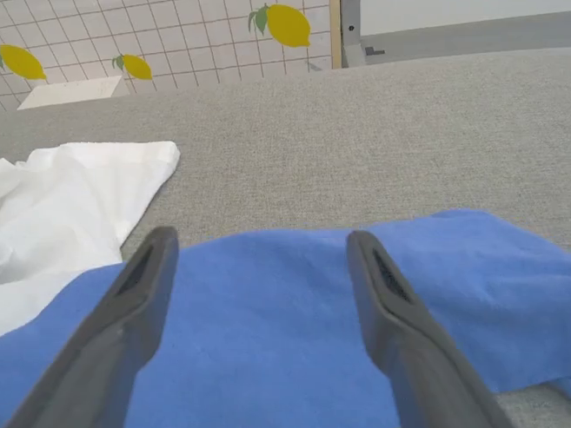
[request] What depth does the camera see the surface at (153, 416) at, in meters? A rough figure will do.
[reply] 0.18
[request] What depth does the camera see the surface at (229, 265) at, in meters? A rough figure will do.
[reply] 0.22
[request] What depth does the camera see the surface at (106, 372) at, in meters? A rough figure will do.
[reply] 0.07
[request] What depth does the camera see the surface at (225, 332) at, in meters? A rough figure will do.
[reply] 0.20
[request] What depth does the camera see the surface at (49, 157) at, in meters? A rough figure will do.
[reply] 0.30
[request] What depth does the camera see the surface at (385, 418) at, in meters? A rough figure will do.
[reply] 0.18
